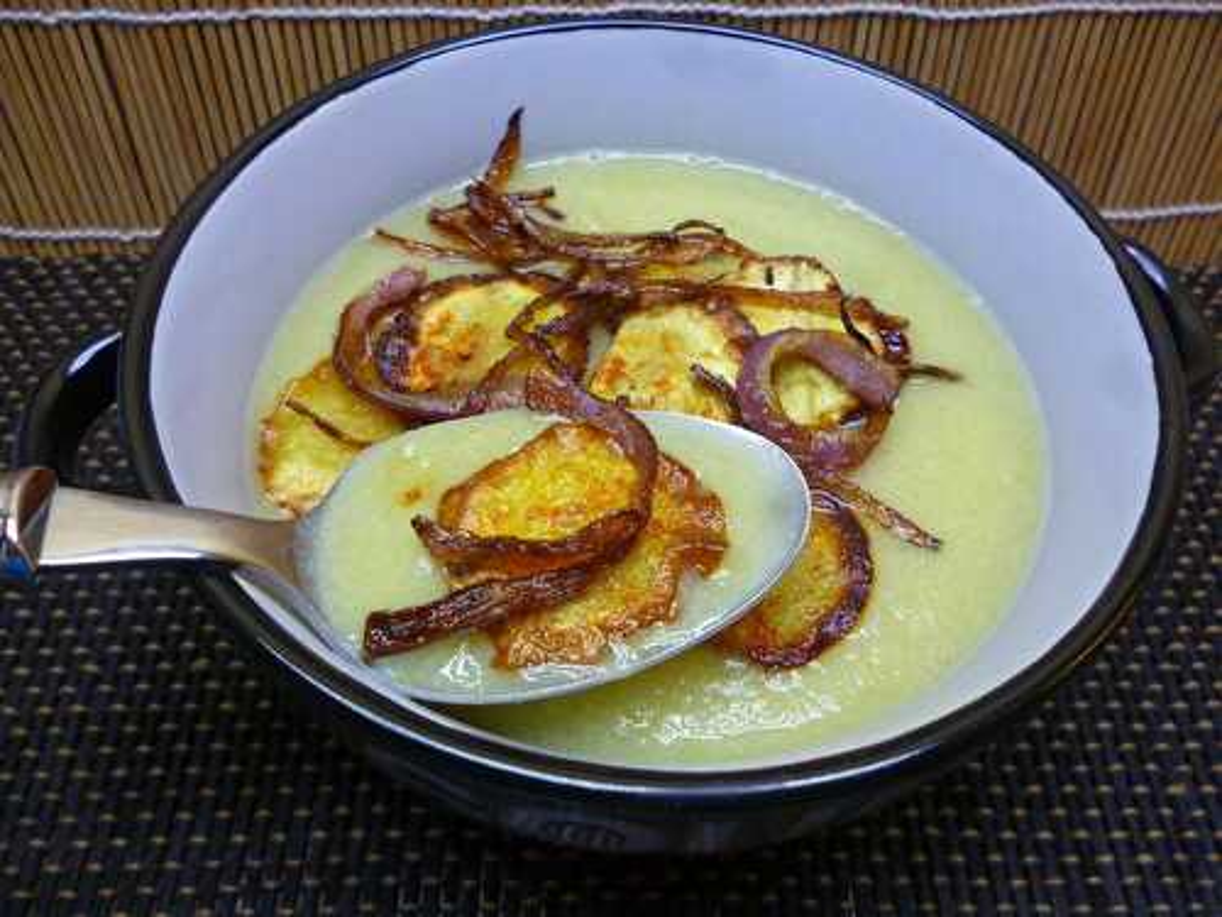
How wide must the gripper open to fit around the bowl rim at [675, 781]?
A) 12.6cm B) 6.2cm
A)
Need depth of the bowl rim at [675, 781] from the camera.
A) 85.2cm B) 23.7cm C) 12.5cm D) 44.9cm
B)
